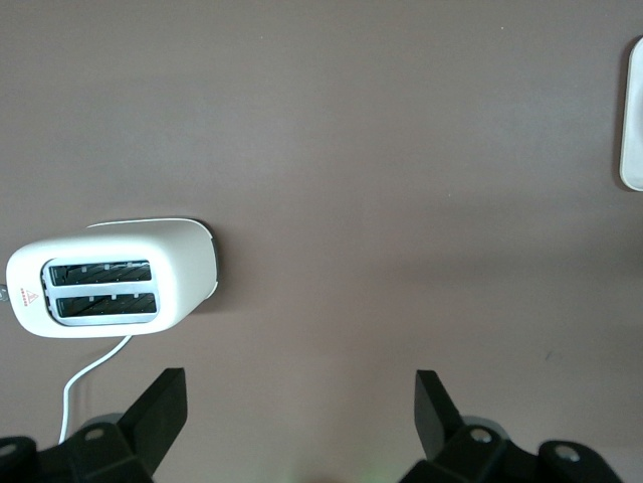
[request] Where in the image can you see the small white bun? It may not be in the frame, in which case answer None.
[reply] None
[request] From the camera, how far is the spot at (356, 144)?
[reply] 584 millimetres
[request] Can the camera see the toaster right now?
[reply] yes
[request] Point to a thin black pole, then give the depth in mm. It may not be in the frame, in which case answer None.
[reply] None
